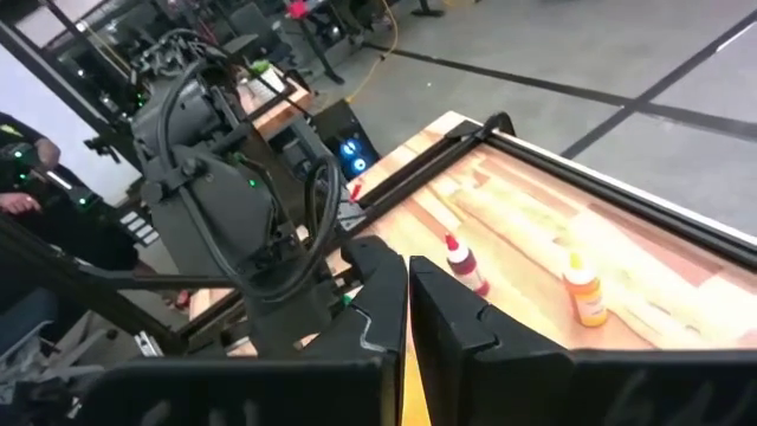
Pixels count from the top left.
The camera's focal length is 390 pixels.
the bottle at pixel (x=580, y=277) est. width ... 3.1 cm
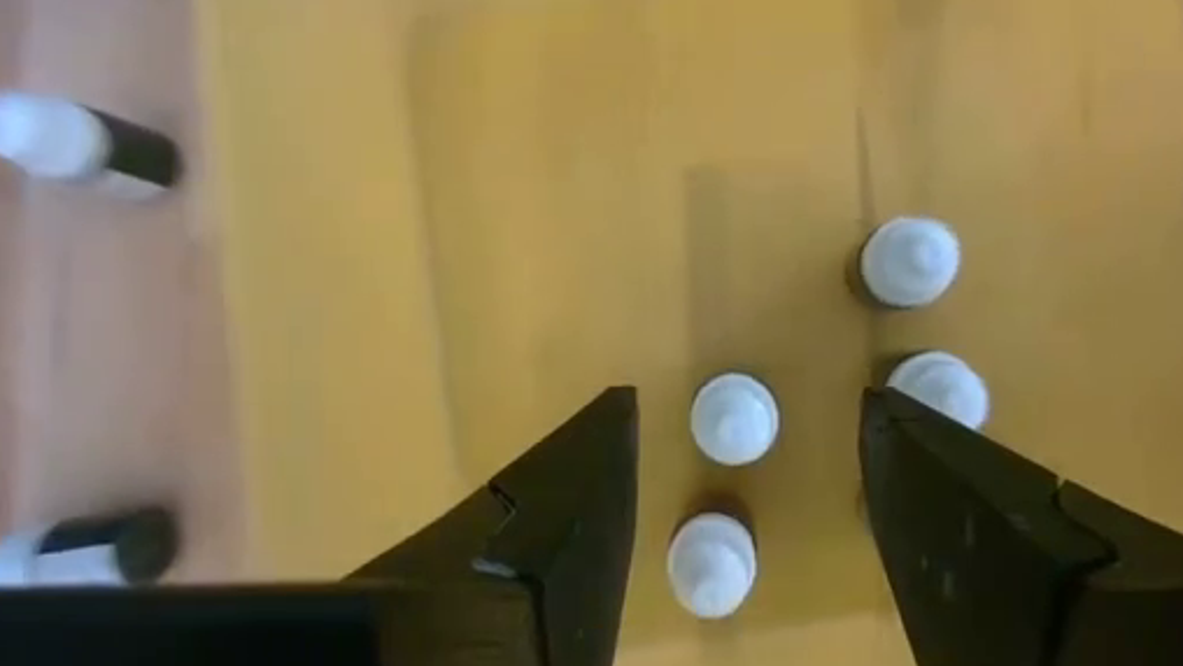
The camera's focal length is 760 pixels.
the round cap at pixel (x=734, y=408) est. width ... 1.7 cm
